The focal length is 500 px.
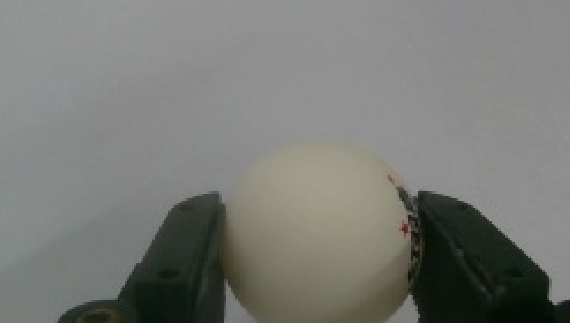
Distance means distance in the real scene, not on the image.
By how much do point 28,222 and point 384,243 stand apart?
4.75 inches

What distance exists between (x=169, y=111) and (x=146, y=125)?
0.011m

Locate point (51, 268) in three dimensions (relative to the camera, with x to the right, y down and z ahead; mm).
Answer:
(-68, 31, 143)

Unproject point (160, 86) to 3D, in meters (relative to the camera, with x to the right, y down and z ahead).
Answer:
(-0.048, -0.029, 0.194)

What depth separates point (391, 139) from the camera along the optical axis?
202mm

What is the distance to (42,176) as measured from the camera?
16.0cm

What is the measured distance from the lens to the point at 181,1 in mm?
226

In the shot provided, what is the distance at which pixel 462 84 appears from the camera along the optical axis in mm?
232

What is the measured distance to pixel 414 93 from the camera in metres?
0.221

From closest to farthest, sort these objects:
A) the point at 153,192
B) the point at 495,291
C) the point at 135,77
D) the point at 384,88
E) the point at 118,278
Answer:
1. the point at 495,291
2. the point at 118,278
3. the point at 153,192
4. the point at 135,77
5. the point at 384,88

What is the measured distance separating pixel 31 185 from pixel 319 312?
12.1 centimetres

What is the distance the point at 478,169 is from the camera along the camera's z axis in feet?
0.661

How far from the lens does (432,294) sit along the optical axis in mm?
83

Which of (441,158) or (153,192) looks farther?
(441,158)

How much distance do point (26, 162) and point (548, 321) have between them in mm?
155

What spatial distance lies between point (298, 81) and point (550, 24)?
0.156 meters

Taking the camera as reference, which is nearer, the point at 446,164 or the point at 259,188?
the point at 259,188

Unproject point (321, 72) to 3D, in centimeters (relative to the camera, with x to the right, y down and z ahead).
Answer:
(1.5, -3.7, 21.7)

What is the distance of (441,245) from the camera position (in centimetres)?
7.9

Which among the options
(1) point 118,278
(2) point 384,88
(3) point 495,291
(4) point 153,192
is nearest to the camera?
(3) point 495,291

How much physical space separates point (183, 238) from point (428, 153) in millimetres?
142

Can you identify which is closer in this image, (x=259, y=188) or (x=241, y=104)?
(x=259, y=188)

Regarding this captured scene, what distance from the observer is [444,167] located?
0.198 metres
